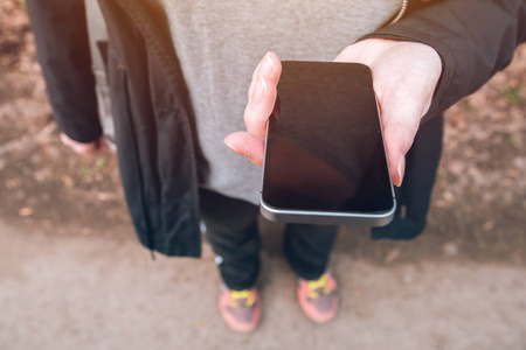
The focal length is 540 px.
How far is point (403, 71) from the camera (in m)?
0.69
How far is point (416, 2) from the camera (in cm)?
73.8
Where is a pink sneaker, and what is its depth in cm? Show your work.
Location: (319, 298)
Edges: (318, 279), (322, 322)
Size in pixels = sqrt((322 - 318)^2 + (322 - 279)^2) = 43 px
True size ≈ 10.5 cm
Distance = focal length * true size / size in pixels = 540 * 10.5 / 43 = 131.9 cm
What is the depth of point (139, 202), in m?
0.94
